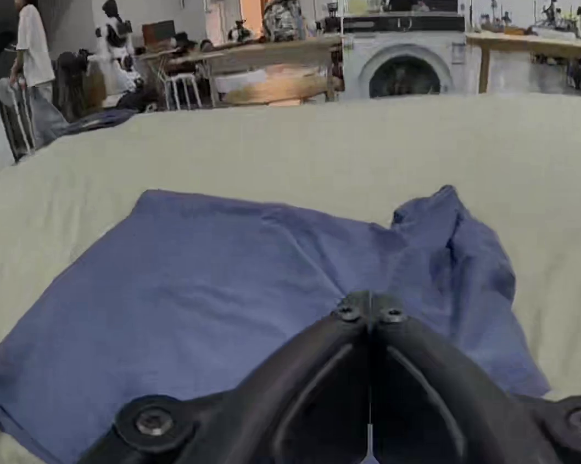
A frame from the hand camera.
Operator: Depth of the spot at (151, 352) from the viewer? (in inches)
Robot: 11.5 inches
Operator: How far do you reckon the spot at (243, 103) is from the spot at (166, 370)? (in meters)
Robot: 1.591 meters
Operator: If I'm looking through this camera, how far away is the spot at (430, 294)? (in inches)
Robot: 10.8 inches
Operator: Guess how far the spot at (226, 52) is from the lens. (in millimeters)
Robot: 1460 millimeters
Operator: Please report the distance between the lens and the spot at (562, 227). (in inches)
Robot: 11.6 inches
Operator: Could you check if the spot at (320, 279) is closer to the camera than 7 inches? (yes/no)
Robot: no
